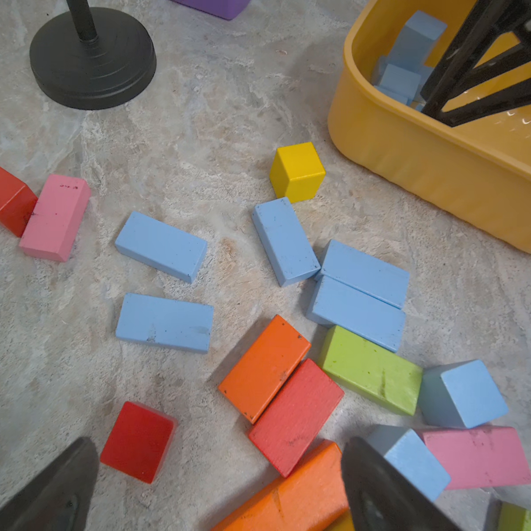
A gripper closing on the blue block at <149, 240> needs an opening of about 29 millimeters.
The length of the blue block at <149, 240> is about 60 millimeters.
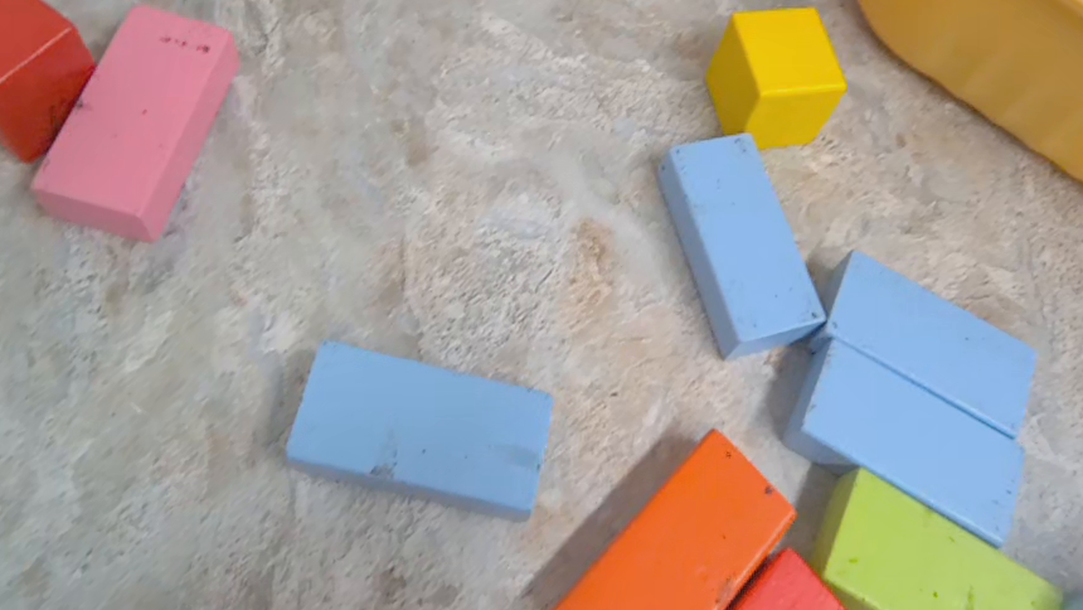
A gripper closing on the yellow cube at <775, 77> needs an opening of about 40 millimeters.
